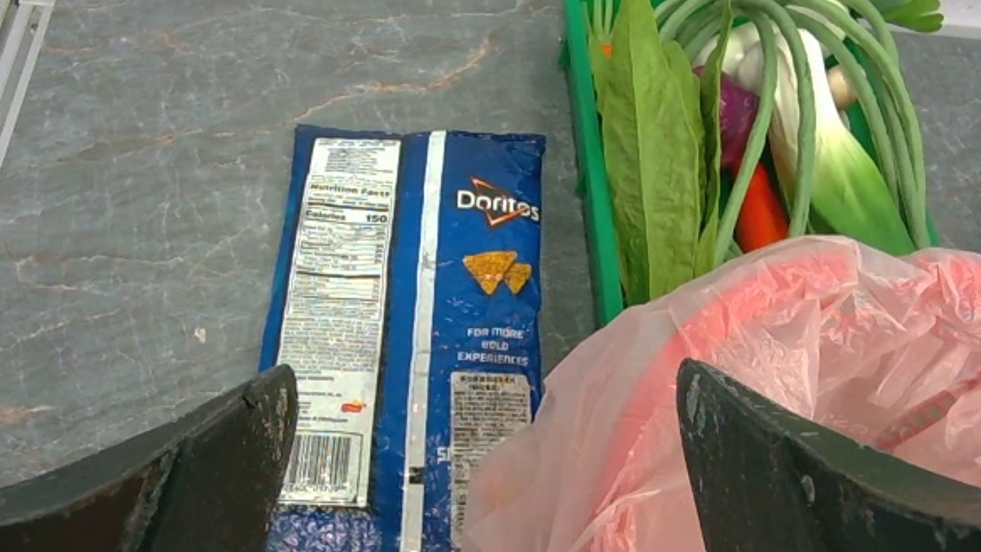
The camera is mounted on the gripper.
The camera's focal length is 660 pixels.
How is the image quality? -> The scene is evenly lit and fairly clear, though the small print is too blurry to read.
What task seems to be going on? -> The gripper seems to be about to pick up or handle a bag on the table, perhaps to pack or tidy things.
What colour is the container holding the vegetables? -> Green
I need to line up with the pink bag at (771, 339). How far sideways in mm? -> Right by 98 millimetres.
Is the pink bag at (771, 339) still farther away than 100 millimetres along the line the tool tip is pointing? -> No.
